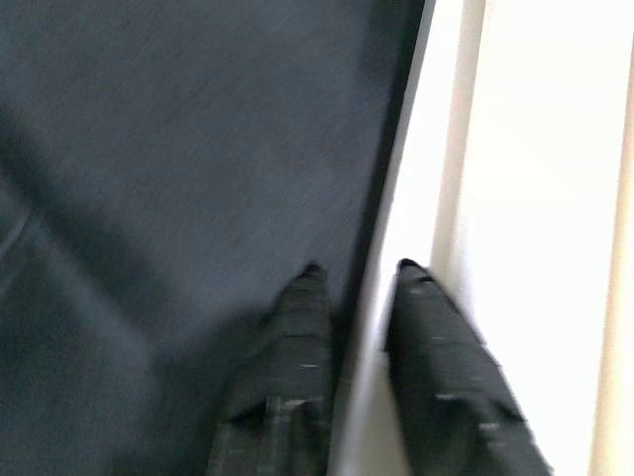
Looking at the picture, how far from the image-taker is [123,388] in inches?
3.99

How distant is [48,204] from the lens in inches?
4.62

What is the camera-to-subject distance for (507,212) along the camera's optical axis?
10.7 cm

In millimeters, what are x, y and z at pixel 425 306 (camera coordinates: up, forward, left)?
(-14, 75, -19)

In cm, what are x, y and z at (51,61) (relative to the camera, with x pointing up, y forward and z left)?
(5.4, 12.7, 8.4)

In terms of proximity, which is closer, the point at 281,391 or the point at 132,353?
the point at 281,391

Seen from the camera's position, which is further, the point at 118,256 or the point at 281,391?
the point at 118,256

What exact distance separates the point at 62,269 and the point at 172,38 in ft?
0.259

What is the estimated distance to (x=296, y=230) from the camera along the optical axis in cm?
11.7

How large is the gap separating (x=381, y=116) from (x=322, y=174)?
2.7 centimetres

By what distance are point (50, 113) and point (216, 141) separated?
51mm

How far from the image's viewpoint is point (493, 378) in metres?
0.062

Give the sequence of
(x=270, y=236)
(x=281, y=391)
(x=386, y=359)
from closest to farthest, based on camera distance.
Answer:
(x=281, y=391) → (x=386, y=359) → (x=270, y=236)

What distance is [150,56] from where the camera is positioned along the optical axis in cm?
12.9

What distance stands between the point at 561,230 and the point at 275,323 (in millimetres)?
80

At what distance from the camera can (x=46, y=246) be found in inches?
4.45

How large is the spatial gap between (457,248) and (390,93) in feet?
0.183

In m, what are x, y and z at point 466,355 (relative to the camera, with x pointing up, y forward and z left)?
(-0.020, 0.066, -0.023)

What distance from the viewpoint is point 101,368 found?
10.2 cm

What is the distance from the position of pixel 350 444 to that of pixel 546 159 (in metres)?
0.090

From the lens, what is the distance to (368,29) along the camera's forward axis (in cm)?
13.6

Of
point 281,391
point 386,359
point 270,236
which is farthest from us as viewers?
point 270,236
